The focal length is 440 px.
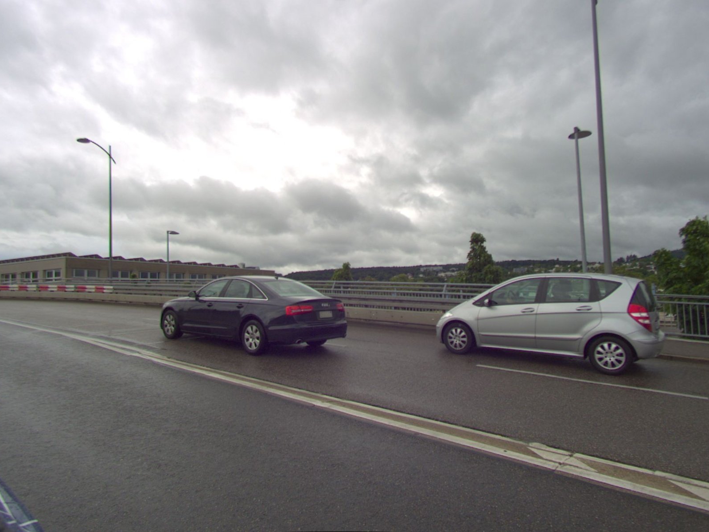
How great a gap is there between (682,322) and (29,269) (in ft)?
234

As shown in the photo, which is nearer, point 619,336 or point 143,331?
point 619,336

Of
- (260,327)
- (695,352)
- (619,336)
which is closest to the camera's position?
(695,352)

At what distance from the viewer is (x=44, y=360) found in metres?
7.56

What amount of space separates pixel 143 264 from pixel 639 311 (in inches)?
2731

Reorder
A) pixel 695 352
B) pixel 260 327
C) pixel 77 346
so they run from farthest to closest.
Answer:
pixel 77 346 > pixel 260 327 > pixel 695 352

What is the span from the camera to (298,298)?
8923 millimetres

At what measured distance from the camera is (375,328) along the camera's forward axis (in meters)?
7.50

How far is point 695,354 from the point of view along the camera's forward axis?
6441mm

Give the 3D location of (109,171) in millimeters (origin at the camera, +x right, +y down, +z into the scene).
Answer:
(-13937, -5208, 24678)

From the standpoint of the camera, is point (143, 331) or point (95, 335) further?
point (143, 331)

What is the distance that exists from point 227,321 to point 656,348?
7193mm

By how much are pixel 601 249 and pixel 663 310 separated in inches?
133

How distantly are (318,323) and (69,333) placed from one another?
761cm

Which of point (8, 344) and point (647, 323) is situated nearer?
point (647, 323)

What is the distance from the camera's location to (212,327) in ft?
28.9

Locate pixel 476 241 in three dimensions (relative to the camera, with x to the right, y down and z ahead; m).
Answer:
(4.04, -0.77, 14.78)

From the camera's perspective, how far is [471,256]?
1470cm

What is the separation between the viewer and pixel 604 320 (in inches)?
276

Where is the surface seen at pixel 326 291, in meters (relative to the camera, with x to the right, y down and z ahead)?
(-0.53, 0.48, 8.34)

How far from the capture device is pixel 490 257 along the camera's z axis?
46.8 feet

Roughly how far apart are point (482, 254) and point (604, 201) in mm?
4990

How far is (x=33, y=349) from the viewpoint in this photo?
8570 mm
